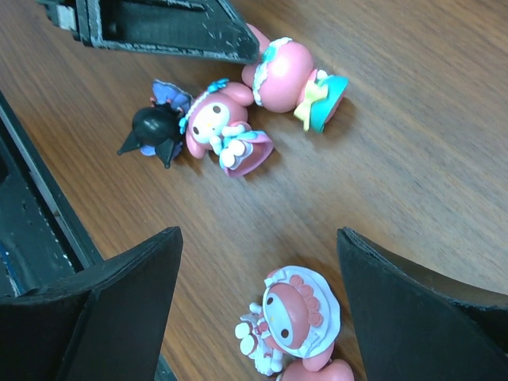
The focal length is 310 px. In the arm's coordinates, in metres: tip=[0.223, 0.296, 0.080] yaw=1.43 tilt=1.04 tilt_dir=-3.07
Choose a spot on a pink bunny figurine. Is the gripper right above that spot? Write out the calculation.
Pink bunny figurine: pixel (284, 81)
Spot straight below the gripper: (290, 233)
Gap right in the image ≈ 0.007 m
Gap up in the image ≈ 0.088 m
Image right, in the arm's axes = (cos(yaw), sin(yaw)) = (cos(1.43), sin(1.43)) = (0.140, 0.990)
Image up, in the arm's axes = (-sin(yaw), cos(yaw)) = (-0.990, 0.140)
Move = gap right * image right + gap up * image up = 0.007 * (0.140, 0.990) + 0.088 * (-0.990, 0.140) = (-0.086, 0.019) m
Goal = tip + move = (0.223, 0.296) + (-0.086, 0.019) = (0.137, 0.315) m
Distance to move = sqrt((-0.086)^2 + 0.019^2) = 0.088 m
Lined up (within 0.02 m)? 0.088 >= 0.02, so no
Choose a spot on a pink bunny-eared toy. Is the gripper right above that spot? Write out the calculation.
Pink bunny-eared toy: pixel (295, 323)
Spot straight below the gripper: (290, 233)
Gap right in the image ≈ 0.012 m
Gap up in the image ≈ -0.048 m
Image right, in the arm's axes = (cos(yaw), sin(yaw)) = (cos(1.43), sin(1.43)) = (0.140, 0.990)
Image up, in the arm's axes = (-sin(yaw), cos(yaw)) = (-0.990, 0.140)
Move = gap right * image right + gap up * image up = 0.012 * (0.140, 0.990) + (-0.048) * (-0.990, 0.140) = (0.049, 0.005) m
Goal = tip + move = (0.223, 0.296) + (0.049, 0.005) = (0.272, 0.301) m
Distance to move = sqrt(0.049^2 + 0.005^2) = 0.049 m
Lined up (within 0.02 m)? 0.049 >= 0.02, so no
